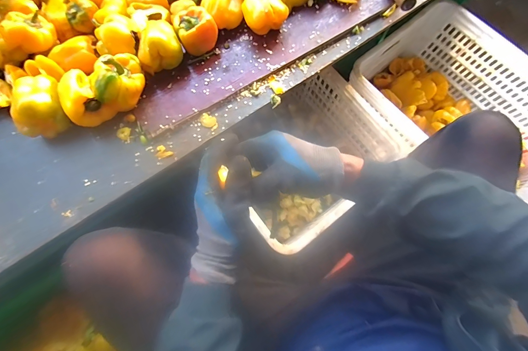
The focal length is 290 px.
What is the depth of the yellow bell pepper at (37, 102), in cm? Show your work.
Opposite edges: (40, 74), (40, 137)
Real size ≈ 11.2 cm
Size in pixels = 137 − 74 = 63 px
Depth = focal length × real size / size in pixels = 290 × 11.2 / 63 = 51.6 cm
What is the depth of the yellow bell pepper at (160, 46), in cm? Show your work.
Opposite edges: (153, 19), (153, 74)
Real size ≈ 10.5 cm
Size in pixels = 74 − 19 = 55 px
Depth = focal length × real size / size in pixels = 290 × 10.5 / 55 = 55.4 cm
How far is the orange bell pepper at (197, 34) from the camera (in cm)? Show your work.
Opposite edges: (184, 8), (206, 53)
Real size ≈ 9.8 cm
Size in pixels = √((206 − 184)² + (53 − 8)²) = 50 px
Depth = focal length × real size / size in pixels = 290 × 9.8 / 50 = 56.8 cm
